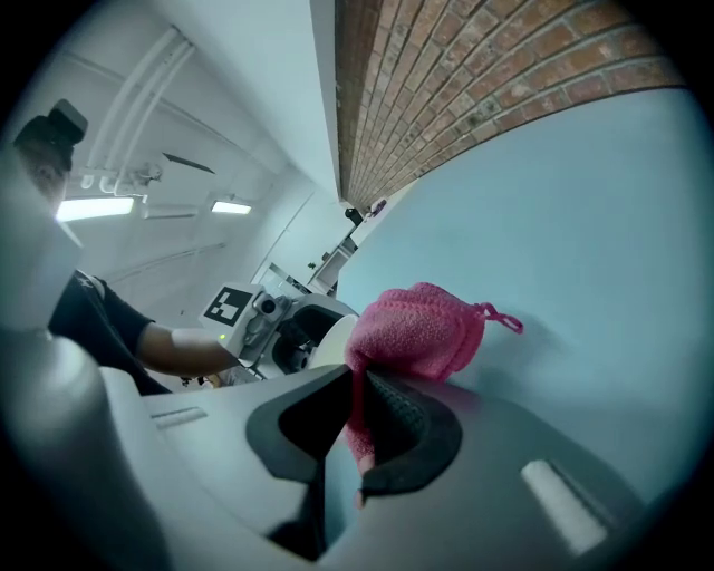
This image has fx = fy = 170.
**Question:** Relative to the camera, is pixel (289,211) nearer than the pink cloth seen at (415,330)? True or false?
**Answer:** false

**Question:** Tell me how far it is between pixel (376,360) and pixel (405,274).
**Answer:** roughly 25.5 cm

**Question:** What depth would a depth sensor at the camera report for pixel (376,360)?
**Answer:** Somewhere near 9.9 cm.

**Question:** Which is closest to the camera between pixel (428,135) and pixel (249,258)?
**Answer:** Pretty sure it's pixel (428,135).

**Question:** How far off is pixel (405,274) from whoever took this picture?
**Answer:** Its depth is about 33.3 cm.

**Question:** Estimate how far from the lens pixel (345,238) is.
**Answer:** The depth is 406.9 cm.

**Question:** Work out how far pixel (428,135) is from pixel (388,133).
**Answer:** roughly 28.0 cm

